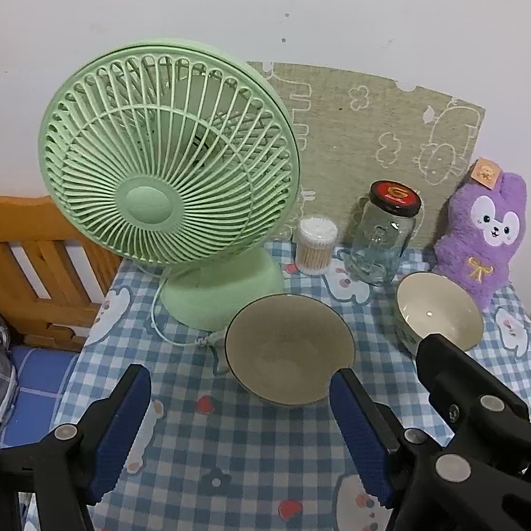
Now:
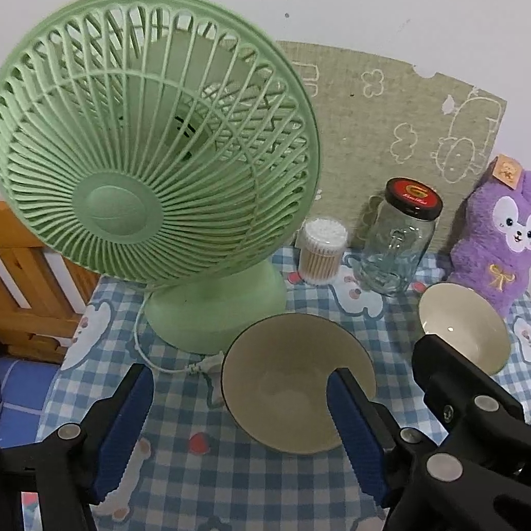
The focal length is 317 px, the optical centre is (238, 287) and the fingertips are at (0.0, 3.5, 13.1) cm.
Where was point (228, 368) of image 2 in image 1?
[230, 340]
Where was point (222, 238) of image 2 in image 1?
[226, 227]
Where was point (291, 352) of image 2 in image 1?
[285, 327]
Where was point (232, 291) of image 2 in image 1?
[236, 277]
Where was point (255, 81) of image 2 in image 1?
[251, 110]
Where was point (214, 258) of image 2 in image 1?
[221, 243]
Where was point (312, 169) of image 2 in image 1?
[294, 175]
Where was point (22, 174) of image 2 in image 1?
[74, 175]
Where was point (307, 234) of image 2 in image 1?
[302, 231]
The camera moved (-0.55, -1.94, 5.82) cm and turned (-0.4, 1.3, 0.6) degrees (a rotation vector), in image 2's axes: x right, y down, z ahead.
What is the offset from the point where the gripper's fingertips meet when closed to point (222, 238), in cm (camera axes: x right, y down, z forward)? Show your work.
Match in image 1: (226, 227)
Lens distortion: too large to triangulate
Depth by eye ~ 17.7 cm
Right of the camera = (x - centre x) * depth / focal length = (222 - 238) * 17.7 / 317 = -0.9 cm
Down from the camera = (y - centre y) * depth / focal length = (238 - 287) * 17.7 / 317 = -2.7 cm
Offset = (right, down, depth) - fingertips = (-0.9, -2.7, 17.7) - (0.0, 3.5, 13.1) = (-0.9, -6.2, 4.6) cm
Would closing now pinch that exact spot? no
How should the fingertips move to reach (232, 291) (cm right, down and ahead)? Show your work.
Match in image 1: (236, 277)
Lens distortion: too large to triangulate
Depth by eye ~ 36.6 cm
Right of the camera = (x - centre x) * depth / focal length = (232 - 238) * 36.6 / 317 = -0.7 cm
Down from the camera = (y - centre y) * depth / focal length = (291 - 287) * 36.6 / 317 = 0.5 cm
Offset = (right, down, depth) - fingertips = (-0.7, 0.5, 36.6) - (0.0, 3.5, 13.1) = (-0.7, -3.0, 23.5) cm
Would closing now pinch that exact spot? no
